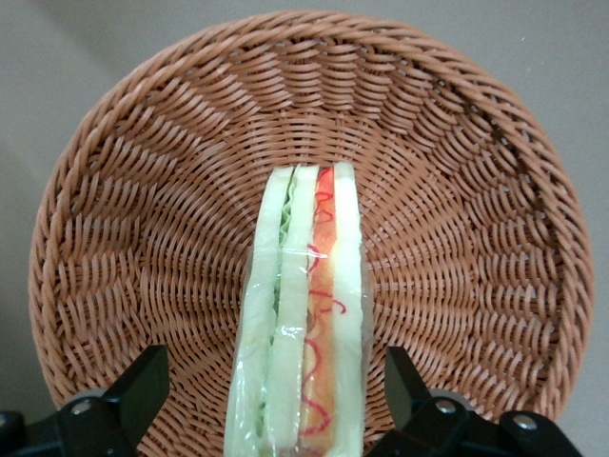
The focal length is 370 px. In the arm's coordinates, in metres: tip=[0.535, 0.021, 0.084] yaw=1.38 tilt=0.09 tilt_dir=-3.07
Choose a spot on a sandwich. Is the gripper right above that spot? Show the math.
Sandwich: pixel (307, 313)
Where the gripper would land: (279, 351)
Error right in the picture: about 0.013 m
Error up in the picture: about 0.021 m
Picture right, in the arm's axes = (cos(yaw), sin(yaw)) = (cos(1.38), sin(1.38)) = (0.190, 0.982)
Picture up, in the arm's axes = (-sin(yaw), cos(yaw)) = (-0.982, 0.190)
Move = error right * picture right + error up * picture up = 0.013 * (0.190, 0.982) + 0.021 * (-0.982, 0.190) = (-0.018, 0.017) m
New position = tip + move = (0.535, 0.021) + (-0.018, 0.017) = (0.517, 0.038) m
Distance to move = sqrt((-0.018)^2 + 0.017^2) = 0.025 m
Lined up (within 0.02 m)? 0.025 >= 0.02, so no
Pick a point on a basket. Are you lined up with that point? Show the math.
Basket: pixel (458, 189)
Where the gripper would land: (279, 351)
Error right in the picture: about 0.104 m
Error up in the picture: about 0.073 m
Picture right, in the arm's axes = (cos(yaw), sin(yaw)) = (cos(1.38), sin(1.38)) = (0.190, 0.982)
Picture up, in the arm's axes = (-sin(yaw), cos(yaw)) = (-0.982, 0.190)
Move = error right * picture right + error up * picture up = 0.104 * (0.190, 0.982) + 0.073 * (-0.982, 0.190) = (-0.052, 0.116) m
New position = tip + move = (0.535, 0.021) + (-0.052, 0.116) = (0.483, 0.137) m
Distance to move = sqrt((-0.052)^2 + 0.116^2) = 0.127 m
Lined up (within 0.02 m)? 0.127 >= 0.02, so no
